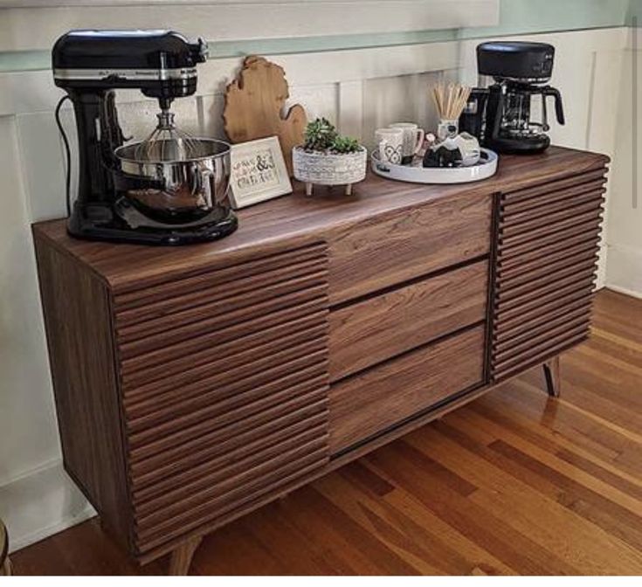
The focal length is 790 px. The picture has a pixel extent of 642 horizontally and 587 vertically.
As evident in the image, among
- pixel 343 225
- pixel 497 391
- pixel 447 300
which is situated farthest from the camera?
pixel 497 391

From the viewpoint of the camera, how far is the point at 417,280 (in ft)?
6.05

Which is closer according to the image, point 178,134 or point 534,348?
point 178,134

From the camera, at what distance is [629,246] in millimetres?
3160

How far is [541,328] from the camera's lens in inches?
87.2

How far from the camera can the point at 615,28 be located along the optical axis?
9.23 feet

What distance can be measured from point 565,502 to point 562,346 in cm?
52

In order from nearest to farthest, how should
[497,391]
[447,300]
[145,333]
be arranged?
[145,333] → [447,300] → [497,391]

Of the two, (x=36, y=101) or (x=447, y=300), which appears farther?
(x=447, y=300)

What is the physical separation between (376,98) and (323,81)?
0.20 m

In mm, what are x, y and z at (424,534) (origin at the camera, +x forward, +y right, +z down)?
(1846, 239, 559)

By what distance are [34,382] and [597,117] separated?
2.17m

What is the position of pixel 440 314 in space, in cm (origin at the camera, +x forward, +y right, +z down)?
(192, 29, 5)

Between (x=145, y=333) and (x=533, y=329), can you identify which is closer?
(x=145, y=333)

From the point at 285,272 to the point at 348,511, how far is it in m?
0.70

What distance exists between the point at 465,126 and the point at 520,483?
38.5 inches

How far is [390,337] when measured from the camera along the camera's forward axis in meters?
1.83

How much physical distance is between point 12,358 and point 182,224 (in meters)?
0.53

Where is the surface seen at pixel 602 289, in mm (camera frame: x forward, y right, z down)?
(3256, 1152, -16)

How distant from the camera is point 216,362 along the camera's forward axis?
4.89ft

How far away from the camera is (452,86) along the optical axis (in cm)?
206

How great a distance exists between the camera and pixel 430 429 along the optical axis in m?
2.26

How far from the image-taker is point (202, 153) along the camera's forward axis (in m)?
1.62
